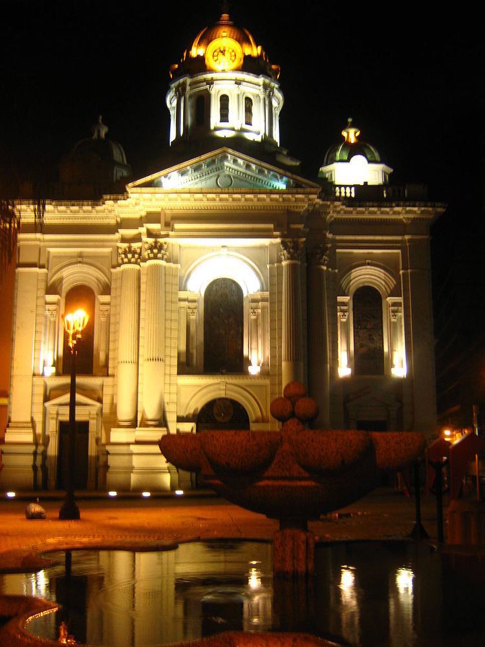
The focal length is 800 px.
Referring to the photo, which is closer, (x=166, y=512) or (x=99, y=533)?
(x=99, y=533)

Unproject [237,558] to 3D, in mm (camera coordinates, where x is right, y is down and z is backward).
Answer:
(-75, 3632, -12375)

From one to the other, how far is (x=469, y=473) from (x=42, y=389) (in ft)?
65.0

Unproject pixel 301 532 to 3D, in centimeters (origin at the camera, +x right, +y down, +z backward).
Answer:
(77, 271, -1042)

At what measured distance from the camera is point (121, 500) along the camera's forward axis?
98.1ft

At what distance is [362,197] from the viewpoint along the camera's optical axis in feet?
126

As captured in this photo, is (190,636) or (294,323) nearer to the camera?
(190,636)

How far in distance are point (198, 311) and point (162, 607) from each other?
2740 centimetres

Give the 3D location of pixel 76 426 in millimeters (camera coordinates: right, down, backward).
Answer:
(-7190, 4471, -34719)

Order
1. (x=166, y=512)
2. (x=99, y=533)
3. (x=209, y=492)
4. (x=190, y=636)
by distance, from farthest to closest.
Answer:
(x=209, y=492) > (x=166, y=512) > (x=99, y=533) > (x=190, y=636)

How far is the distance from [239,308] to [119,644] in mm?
29380

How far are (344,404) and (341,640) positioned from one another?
28.9m

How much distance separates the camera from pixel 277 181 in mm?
35344

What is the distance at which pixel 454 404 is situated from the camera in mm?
56594

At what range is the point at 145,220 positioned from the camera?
34.8 meters

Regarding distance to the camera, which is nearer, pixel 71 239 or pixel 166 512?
pixel 166 512

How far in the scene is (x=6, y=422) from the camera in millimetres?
35719

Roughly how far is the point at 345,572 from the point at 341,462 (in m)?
2.29

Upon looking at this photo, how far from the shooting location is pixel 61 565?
1159cm

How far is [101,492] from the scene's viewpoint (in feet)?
107

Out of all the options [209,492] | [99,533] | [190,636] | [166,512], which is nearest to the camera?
[190,636]

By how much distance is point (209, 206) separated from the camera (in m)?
35.0

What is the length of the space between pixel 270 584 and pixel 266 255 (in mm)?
26493
